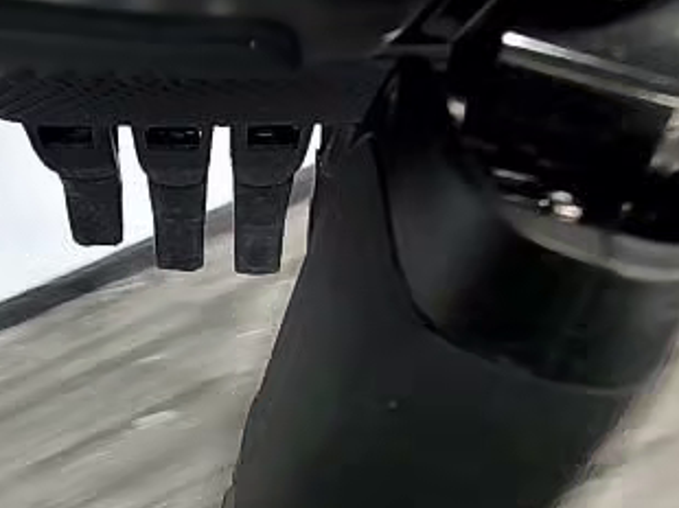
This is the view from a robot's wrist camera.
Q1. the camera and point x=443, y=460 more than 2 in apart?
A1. Yes.

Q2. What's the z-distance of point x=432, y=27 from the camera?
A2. 2.4 in.

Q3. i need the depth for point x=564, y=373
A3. 2.6 in.

